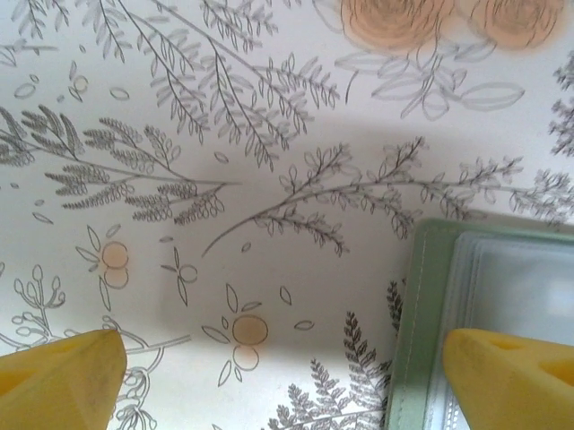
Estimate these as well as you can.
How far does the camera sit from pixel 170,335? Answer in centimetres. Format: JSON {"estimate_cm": 12.8}
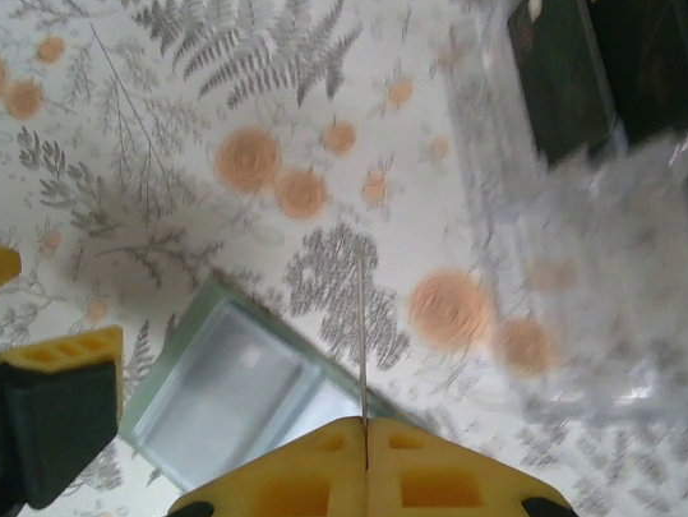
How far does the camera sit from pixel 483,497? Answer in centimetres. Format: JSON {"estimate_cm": 6.5}
